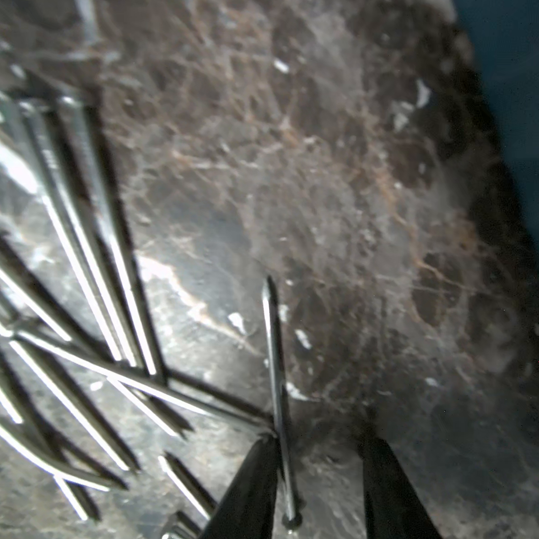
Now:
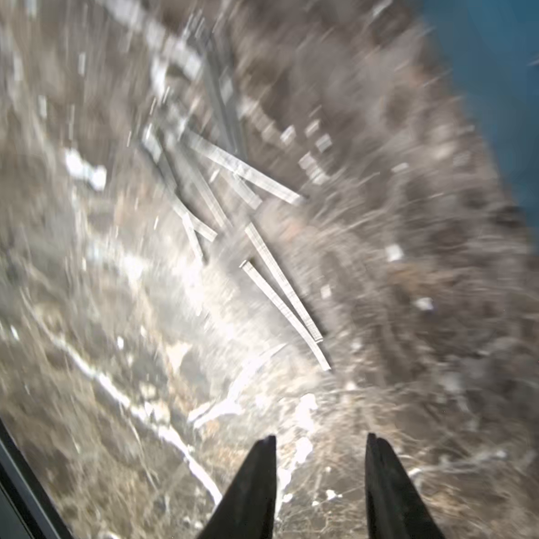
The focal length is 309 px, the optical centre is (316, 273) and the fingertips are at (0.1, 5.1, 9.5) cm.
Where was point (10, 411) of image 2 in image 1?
out of view
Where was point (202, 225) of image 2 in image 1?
[79, 472]
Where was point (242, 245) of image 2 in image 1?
[161, 491]
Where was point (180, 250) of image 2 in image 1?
[45, 500]
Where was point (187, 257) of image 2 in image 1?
[61, 511]
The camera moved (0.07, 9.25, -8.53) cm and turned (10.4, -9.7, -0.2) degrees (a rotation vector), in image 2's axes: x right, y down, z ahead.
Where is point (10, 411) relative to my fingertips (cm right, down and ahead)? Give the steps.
In image 1: out of view, so can't triangulate
Estimated depth ≈ 19.4 cm
Right of the camera ≈ -19.4 cm
Down from the camera ≈ 8.1 cm
Offset = (right, down, depth) − fingertips = (-19.4, 8.1, 19.4) − (0.1, 5.1, 9.5) = (-19.5, 3.0, 9.9) cm
Between the fingers? no
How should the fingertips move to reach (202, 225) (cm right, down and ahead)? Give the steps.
In image 1: (79, 472)
Lens distortion: small
Corrected for the turn = (79, 472) rotated by (-10.4, 9.7, 0.2) degrees = (127, 532)
Parallax in y = 532 − 225 = 307 px
Pixels from centre = 532 − 273 = 259 px
Depth = (focal length × move down − pixels from centre × move ahead) ÷ parallax = (309 × 9.25 − 259 × (-8.53)) ÷ 307 = (2858.25 − (-2209.27)) ÷ 307 = 5067.52 ÷ 307 = 16.5 cm
Right of the camera ≈ -6.1 cm
Down from the camera ≈ -2.4 cm
Offset = (right, down, depth) − fingertips = (-6.1, -2.4, 16.5) − (0.1, 5.1, 9.5) = (-6.2, -7.5, 7.0) cm
Between the fingers? no
